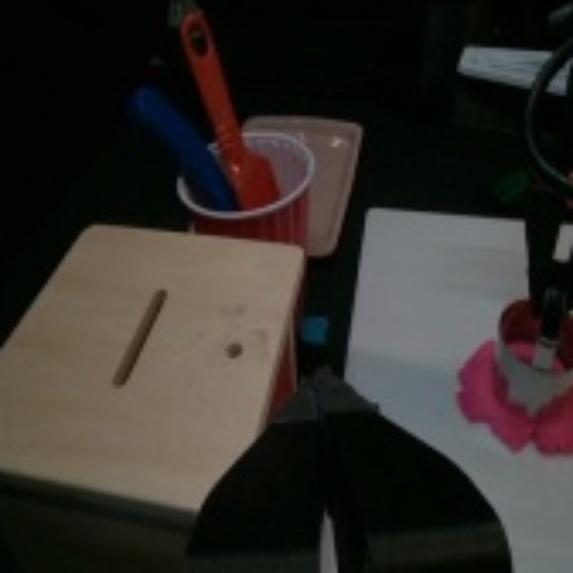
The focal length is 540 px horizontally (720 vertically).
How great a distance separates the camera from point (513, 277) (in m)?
0.466

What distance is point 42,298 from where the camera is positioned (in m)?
0.319

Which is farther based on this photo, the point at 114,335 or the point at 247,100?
the point at 247,100

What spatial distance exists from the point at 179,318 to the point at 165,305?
0.046 ft

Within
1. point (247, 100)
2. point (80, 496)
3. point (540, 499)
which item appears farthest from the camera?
point (247, 100)

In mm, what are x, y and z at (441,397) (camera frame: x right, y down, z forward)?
(116, 62, 390)

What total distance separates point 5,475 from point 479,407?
0.979 feet

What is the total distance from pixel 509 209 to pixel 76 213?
0.466 metres

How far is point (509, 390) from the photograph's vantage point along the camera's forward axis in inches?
14.22

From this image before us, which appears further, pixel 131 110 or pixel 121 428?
pixel 131 110

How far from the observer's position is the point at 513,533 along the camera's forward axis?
31.8 centimetres

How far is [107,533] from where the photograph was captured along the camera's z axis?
0.833 ft

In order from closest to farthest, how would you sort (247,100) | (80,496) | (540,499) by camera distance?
(80,496)
(540,499)
(247,100)

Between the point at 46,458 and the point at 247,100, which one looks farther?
the point at 247,100

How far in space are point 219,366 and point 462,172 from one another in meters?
0.407

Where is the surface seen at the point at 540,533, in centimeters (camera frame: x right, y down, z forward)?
(15.7, 11.4, 31.6)

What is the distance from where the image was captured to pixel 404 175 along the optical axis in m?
0.589

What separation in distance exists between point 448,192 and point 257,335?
1.142ft

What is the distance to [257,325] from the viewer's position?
0.289m

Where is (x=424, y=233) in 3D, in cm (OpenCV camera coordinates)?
(13.5, -3.9, 51.8)

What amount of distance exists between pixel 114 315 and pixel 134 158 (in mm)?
405

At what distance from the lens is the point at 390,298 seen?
0.463 metres

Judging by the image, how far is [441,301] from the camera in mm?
454
